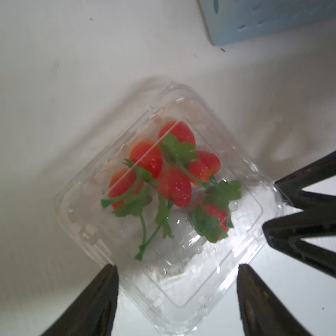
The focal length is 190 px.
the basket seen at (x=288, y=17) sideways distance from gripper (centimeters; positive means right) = +8.3
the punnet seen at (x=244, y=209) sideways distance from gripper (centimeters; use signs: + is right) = +5.0
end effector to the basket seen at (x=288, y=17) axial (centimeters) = 11.1
